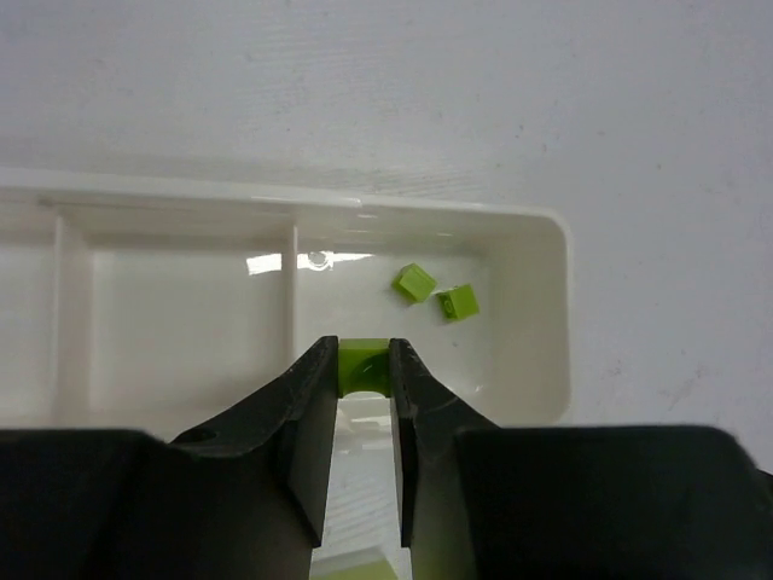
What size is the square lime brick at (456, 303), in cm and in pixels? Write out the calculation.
True span: about 1.7 cm
Endpoints: (443, 308), (475, 298)
Span in pixels = sqrt((475 - 443)^2 + (308 - 298)^2) = 34 px
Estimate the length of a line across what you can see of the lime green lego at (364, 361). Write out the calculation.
True span: about 1.6 cm
Endpoints: (364, 338), (364, 390)
Span in pixels = 390 - 338 = 52 px
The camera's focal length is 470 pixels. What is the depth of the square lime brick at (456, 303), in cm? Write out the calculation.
Depth = focal length * true span / span in pixels = 470 * 1.7 / 34 = 23.5 cm
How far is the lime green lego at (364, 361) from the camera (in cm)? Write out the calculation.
Depth = focal length * true span / span in pixels = 470 * 1.6 / 52 = 14.5 cm
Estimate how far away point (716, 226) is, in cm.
31.4
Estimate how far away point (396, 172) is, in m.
0.251
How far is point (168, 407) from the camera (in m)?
0.212
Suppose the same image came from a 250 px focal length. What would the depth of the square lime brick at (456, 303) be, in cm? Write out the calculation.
Depth = focal length * true span / span in pixels = 250 * 1.7 / 34 = 12.5 cm
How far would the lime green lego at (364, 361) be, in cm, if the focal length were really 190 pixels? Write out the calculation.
Depth = focal length * true span / span in pixels = 190 * 1.6 / 52 = 5.8 cm
